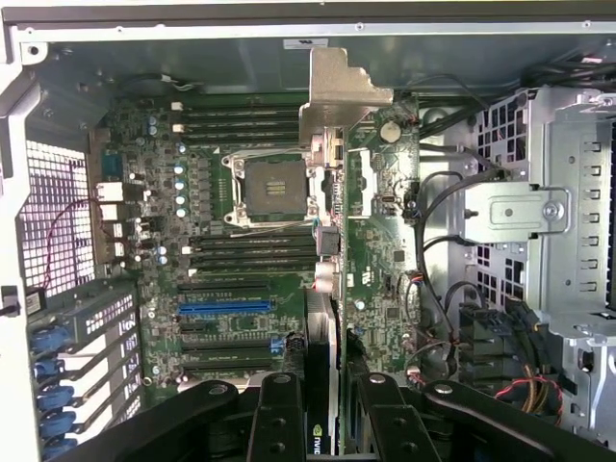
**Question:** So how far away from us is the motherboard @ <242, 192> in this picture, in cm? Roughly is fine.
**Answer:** The camera is 37 cm from the motherboard @ <242, 192>.

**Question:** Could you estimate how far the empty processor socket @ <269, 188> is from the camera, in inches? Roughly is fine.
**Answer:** Close to 15 in.

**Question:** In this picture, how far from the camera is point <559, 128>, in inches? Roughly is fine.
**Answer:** Estimated at 12 in.

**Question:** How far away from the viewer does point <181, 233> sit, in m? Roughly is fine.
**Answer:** About 0.37 m.

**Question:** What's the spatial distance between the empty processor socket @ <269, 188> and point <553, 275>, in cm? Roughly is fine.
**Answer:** Around 26 cm.

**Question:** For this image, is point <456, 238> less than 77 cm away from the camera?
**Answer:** Yes

